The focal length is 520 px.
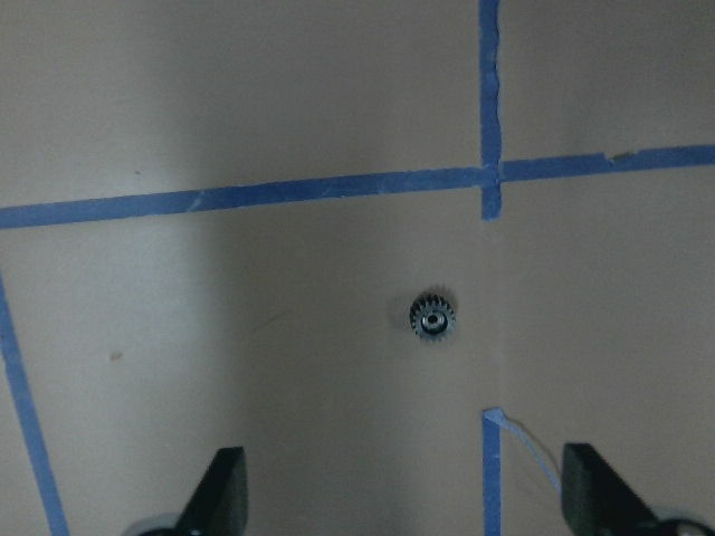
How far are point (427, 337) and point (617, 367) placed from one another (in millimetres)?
105

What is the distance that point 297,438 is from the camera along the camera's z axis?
0.280 m

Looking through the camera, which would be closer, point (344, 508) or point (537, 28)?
point (537, 28)

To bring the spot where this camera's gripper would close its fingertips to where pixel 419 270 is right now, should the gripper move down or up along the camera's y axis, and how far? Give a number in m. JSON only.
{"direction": "up", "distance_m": 0.057}

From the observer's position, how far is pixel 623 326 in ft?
0.890

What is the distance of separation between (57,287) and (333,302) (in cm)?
13.4

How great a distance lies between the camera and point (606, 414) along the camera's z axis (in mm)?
285

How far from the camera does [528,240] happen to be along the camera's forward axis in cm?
25.7

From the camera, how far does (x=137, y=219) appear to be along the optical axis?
24.5cm

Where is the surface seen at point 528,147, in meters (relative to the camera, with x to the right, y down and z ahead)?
(0.080, -0.058, 0.245)

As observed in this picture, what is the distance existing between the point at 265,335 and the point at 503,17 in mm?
187

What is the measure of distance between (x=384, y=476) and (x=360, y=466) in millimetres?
15

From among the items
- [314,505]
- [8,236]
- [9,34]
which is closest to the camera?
[9,34]

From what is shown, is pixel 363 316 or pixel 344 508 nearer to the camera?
pixel 363 316

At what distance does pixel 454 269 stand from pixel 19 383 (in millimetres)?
229

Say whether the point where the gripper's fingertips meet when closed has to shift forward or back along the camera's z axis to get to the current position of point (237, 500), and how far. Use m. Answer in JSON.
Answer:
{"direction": "back", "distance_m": 0.025}

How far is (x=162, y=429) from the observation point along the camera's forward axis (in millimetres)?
274

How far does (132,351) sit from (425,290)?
15.1cm

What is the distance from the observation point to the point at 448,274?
10.21 inches

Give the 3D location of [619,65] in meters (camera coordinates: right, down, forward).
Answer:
(0.119, -0.094, 0.237)

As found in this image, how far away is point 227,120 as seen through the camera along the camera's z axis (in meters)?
0.235

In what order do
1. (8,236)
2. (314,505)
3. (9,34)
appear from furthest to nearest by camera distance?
1. (314,505)
2. (8,236)
3. (9,34)

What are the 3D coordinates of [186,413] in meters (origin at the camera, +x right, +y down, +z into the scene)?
(-0.092, 0.076, 0.273)

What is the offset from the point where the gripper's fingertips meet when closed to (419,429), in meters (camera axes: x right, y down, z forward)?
(0.020, 0.029, 0.121)

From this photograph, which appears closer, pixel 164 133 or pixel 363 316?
pixel 164 133

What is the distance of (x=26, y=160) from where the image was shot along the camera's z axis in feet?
0.774

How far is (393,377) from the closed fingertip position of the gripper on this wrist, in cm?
11.3
